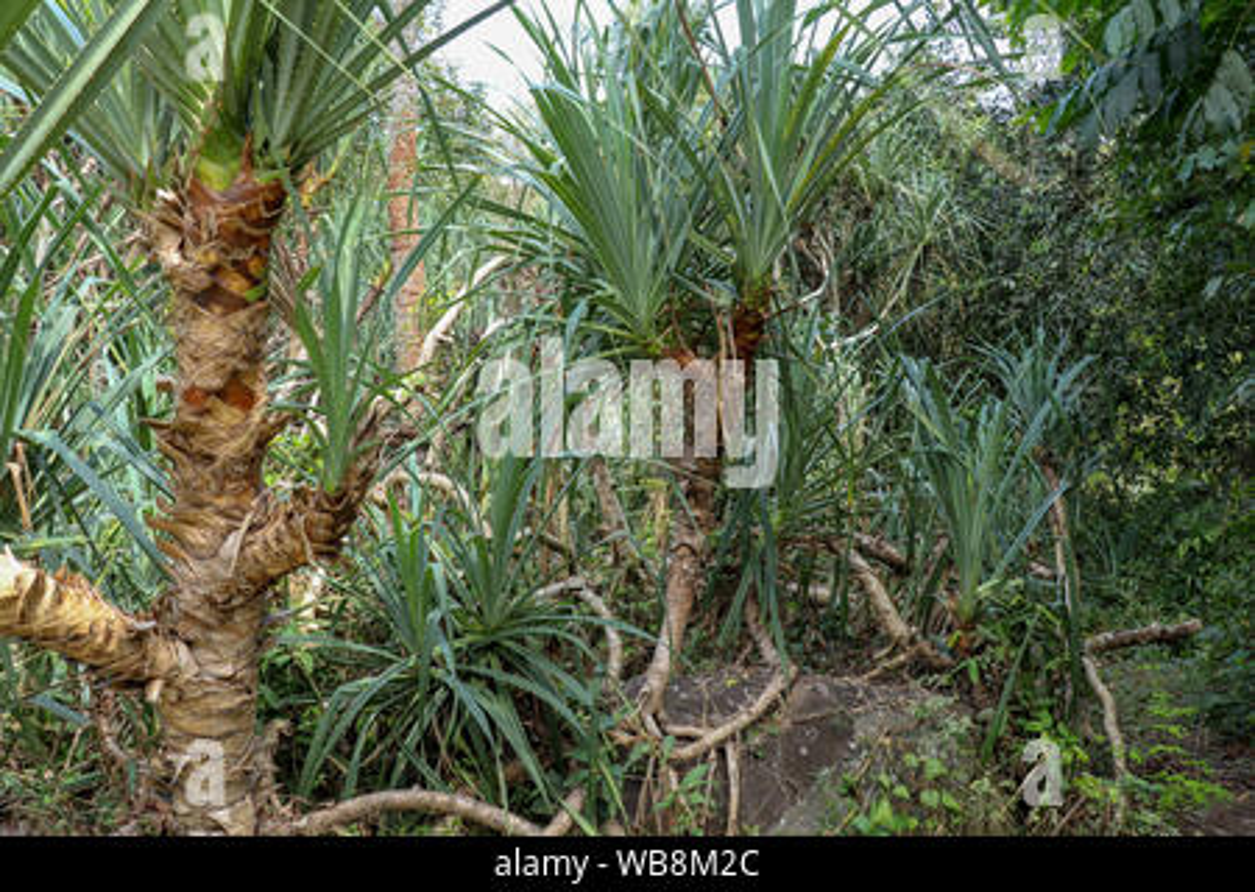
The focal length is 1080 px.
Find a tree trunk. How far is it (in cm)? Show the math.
Position in the image: (218, 494)
Edge pixels: (207, 829), (246, 149)
Span in pixels = sqrt((246 - 207)**2 + (829 - 149)**2) = 681 px
Actual span ~ 131.9 cm
Depth = focal length * actual span / span in pixels = 1080 * 131.9 / 681 = 209.2 cm
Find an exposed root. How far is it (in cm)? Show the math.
Position in the image: (405, 804)
Edge pixels: (266, 826), (542, 829)
Span in pixels = sqrt((542 - 266)**2 + (829 - 826)**2) = 276 px
Actual span ~ 63.7 cm
Depth = focal length * actual span / span in pixels = 1080 * 63.7 / 276 = 249.3 cm
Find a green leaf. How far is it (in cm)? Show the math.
Position in the image: (99, 491)
Edge pixels: (40, 430), (163, 570)
Span in pixels = sqrt((163 - 40)**2 + (570 - 430)**2) = 186 px
Actual span ~ 37.0 cm
Depth = focal length * actual span / span in pixels = 1080 * 37.0 / 186 = 214.8 cm
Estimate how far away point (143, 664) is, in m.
2.084
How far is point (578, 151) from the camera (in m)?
2.821
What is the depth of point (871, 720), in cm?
326.0
